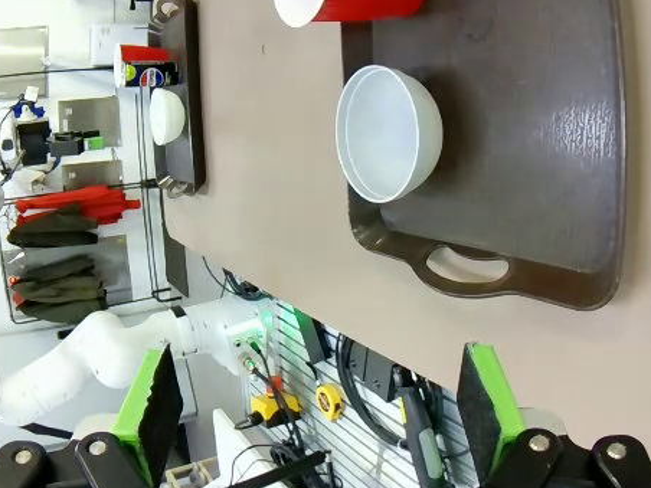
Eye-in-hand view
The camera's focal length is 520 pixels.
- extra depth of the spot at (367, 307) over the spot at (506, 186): 18.7 centimeters
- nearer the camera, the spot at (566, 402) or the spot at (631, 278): The spot at (631, 278)
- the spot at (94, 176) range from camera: 411.1 centimeters
